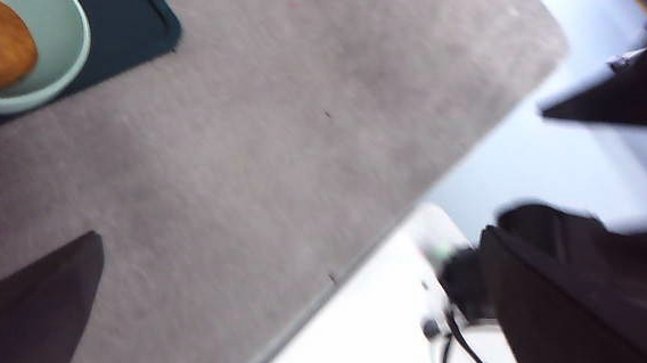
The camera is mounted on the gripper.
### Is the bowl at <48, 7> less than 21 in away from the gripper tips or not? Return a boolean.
True

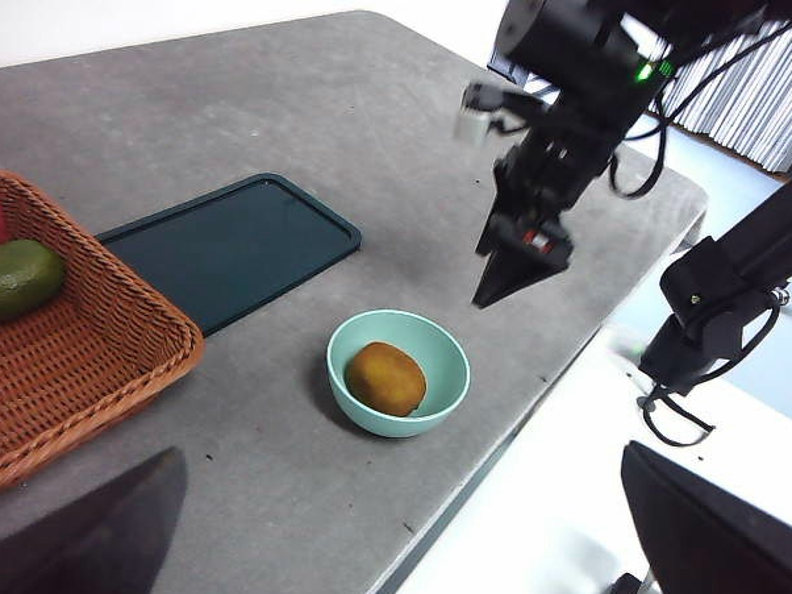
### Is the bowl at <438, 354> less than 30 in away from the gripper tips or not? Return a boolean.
True

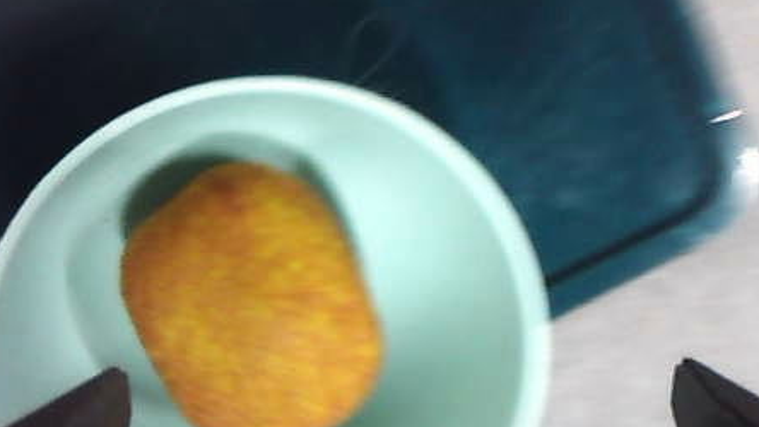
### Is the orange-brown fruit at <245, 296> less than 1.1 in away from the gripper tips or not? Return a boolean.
False

